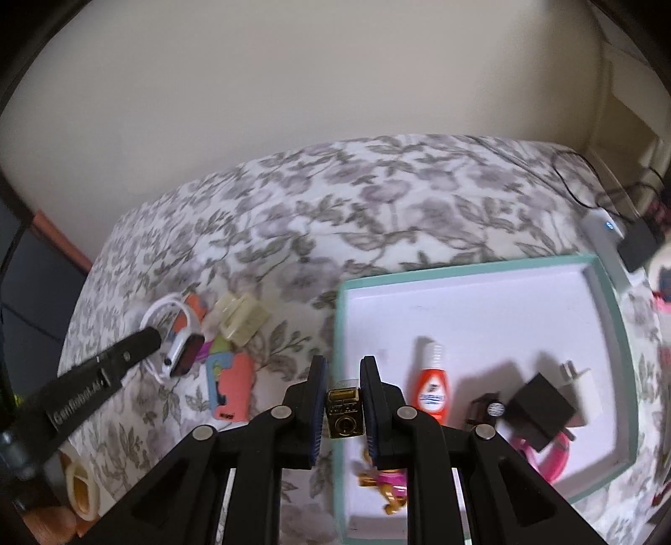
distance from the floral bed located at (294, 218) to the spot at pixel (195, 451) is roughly 12.2 inches
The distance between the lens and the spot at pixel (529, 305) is 8.1 inches.
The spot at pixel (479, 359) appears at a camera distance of 7.9 inches.
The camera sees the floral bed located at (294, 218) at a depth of 12.9 inches.
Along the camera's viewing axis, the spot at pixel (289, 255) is 12.1 inches out.
